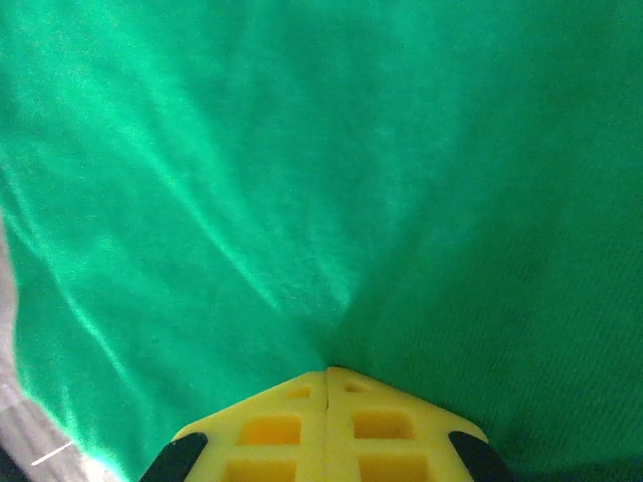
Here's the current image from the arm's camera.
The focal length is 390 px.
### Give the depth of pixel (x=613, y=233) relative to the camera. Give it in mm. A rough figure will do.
roughly 58 millimetres

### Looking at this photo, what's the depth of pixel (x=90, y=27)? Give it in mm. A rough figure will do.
roughly 116 millimetres

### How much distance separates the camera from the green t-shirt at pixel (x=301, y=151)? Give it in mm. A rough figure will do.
roughly 83 millimetres

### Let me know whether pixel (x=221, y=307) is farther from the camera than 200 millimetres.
no

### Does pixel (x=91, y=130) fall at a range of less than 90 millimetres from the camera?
no

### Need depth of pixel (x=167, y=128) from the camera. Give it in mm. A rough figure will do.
roughly 105 millimetres

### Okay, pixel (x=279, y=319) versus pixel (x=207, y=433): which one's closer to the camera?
pixel (x=207, y=433)

